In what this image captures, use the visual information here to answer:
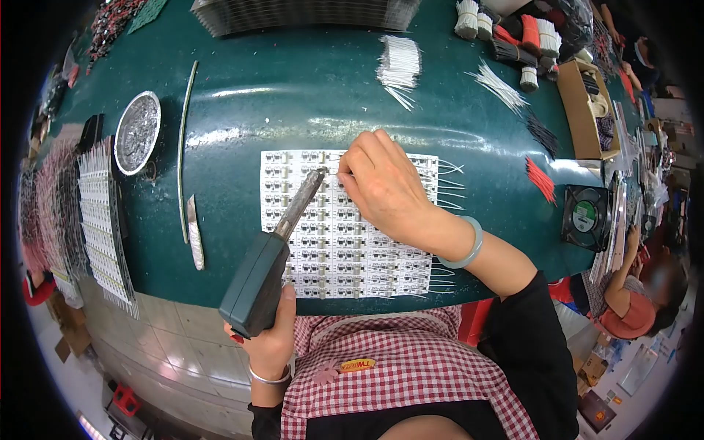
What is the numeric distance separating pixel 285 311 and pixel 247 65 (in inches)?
12.49

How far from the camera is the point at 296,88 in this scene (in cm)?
24.8

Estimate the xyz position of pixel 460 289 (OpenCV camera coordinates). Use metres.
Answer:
(0.161, 0.109, 0.324)

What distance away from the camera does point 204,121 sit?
0.780 ft

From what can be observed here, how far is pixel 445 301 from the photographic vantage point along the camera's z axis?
325 millimetres

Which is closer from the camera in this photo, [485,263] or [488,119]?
[485,263]

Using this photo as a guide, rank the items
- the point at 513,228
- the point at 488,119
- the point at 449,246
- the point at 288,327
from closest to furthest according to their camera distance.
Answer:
the point at 288,327, the point at 449,246, the point at 488,119, the point at 513,228

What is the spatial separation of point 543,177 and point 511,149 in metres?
0.095

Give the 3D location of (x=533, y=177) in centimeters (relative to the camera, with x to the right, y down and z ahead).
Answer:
(30.7, -7.6, 30.7)

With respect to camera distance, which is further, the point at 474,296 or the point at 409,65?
the point at 474,296

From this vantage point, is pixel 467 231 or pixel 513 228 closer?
pixel 467 231

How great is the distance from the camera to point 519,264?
0.250 metres

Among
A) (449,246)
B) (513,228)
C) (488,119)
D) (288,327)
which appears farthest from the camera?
(513,228)

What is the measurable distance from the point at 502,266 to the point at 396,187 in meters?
0.173

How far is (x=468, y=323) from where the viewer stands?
0.662 metres

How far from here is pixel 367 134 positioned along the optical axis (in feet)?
0.747

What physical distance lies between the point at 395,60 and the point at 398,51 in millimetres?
18

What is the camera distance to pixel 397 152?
9.17 inches

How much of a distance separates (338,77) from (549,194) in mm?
418

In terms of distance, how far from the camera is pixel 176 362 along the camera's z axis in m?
1.146

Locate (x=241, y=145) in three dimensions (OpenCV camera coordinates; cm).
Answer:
(-15.4, -9.7, 25.2)

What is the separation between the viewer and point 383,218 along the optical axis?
0.229 meters

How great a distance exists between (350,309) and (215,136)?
309 millimetres
